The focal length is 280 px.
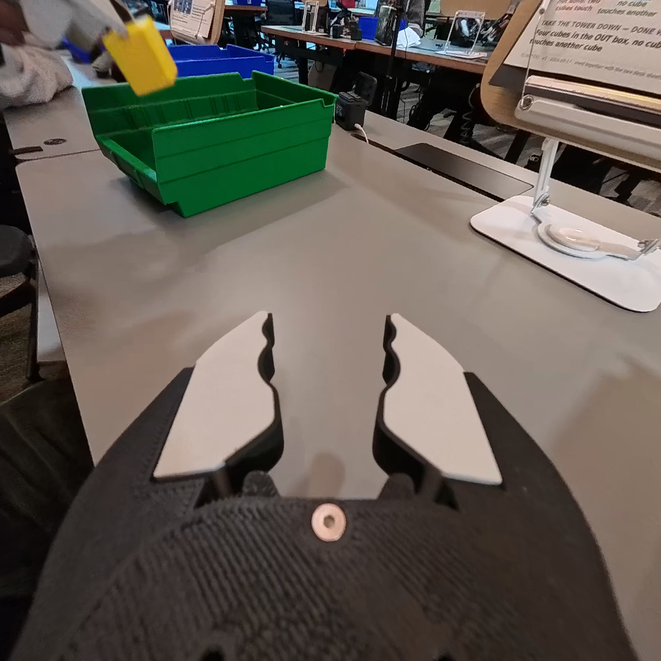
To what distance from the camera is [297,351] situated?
0.244m

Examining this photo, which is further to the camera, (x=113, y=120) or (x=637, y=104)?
(x=113, y=120)

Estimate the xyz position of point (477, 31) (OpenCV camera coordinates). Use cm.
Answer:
(78.4, -159.3, 147.8)

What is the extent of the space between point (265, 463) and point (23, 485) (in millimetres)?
264

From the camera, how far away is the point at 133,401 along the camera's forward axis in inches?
8.15

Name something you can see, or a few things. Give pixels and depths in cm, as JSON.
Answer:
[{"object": "grey table", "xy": [322, 258], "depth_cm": 33.1}, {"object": "green bin", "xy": [243, 160], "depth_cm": 37.4}, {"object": "white document stand", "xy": [572, 246], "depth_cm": 35.4}, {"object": "yellow cube", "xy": [141, 53], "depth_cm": 25.7}, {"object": "blue bin", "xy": [221, 61], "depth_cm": 59.8}]

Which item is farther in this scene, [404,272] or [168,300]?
[404,272]

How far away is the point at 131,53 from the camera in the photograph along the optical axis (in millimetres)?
257

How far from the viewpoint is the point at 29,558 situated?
173 mm

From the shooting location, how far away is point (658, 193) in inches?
87.44

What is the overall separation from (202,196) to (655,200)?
3306mm

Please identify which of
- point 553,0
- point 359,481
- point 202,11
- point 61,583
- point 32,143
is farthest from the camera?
point 202,11

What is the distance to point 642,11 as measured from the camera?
0.221 meters

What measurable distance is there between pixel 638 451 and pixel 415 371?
0.779ft

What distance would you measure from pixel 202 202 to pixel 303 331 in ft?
0.825

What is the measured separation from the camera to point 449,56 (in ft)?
4.906

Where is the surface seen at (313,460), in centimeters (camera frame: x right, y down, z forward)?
(-1.2, 8.8, 18.8)

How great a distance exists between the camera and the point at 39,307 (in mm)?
688
